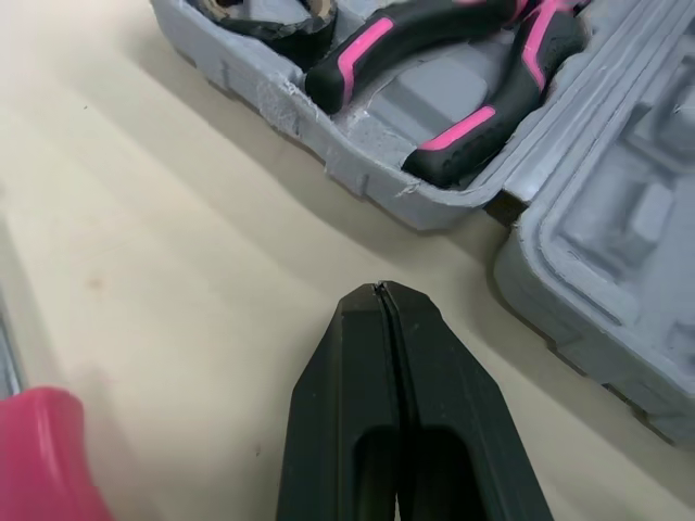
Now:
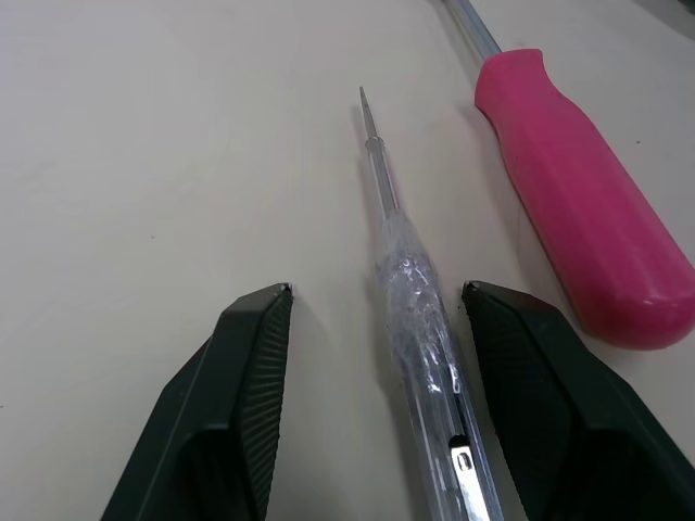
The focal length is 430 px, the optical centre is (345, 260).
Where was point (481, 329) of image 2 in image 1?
on the gripper
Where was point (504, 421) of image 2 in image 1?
on the gripper
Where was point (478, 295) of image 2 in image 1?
on the gripper
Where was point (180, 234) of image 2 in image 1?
out of view
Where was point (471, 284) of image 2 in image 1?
on the gripper
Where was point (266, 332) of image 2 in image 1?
on the gripper
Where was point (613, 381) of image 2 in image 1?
on the gripper
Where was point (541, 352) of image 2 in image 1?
on the gripper
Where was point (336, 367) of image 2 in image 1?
out of view
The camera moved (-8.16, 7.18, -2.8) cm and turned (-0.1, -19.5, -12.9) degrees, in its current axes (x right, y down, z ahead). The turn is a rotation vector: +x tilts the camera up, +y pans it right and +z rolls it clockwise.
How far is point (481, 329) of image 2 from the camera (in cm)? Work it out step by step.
Same point in image 1: it moves with the camera, so can't triangulate
Depth by eye ≈ 9.2 cm
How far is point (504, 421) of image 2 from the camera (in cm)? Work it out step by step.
Same point in image 1: it moves with the camera, so can't triangulate
Depth by eye ≈ 7.8 cm
